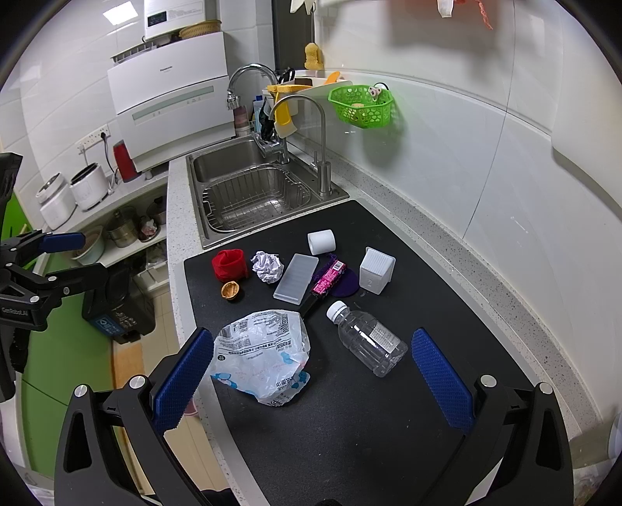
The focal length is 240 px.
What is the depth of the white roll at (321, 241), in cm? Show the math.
True size ≈ 5.2 cm
Opposite edges: (308, 245), (335, 239)
Apparent size = √((335 − 308)² + (245 − 239)²) = 28 px
Depth = focal length × true size / apparent size = 240 × 5.2 / 28 = 44.6 cm
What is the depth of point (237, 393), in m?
0.295
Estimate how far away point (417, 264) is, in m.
0.453
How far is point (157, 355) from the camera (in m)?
1.123
